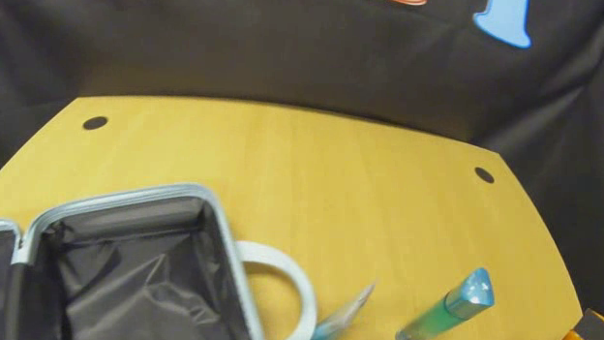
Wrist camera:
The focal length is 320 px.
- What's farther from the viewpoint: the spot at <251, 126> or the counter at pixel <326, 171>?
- the spot at <251, 126>
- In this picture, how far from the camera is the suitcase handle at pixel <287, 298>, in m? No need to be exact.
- around 0.31 m
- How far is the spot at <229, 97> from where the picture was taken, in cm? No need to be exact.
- around 65 cm
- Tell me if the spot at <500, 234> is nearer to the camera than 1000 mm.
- yes
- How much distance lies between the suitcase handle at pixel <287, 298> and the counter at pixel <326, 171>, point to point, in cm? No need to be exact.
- around 26 cm
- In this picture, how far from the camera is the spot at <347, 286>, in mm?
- around 337 mm
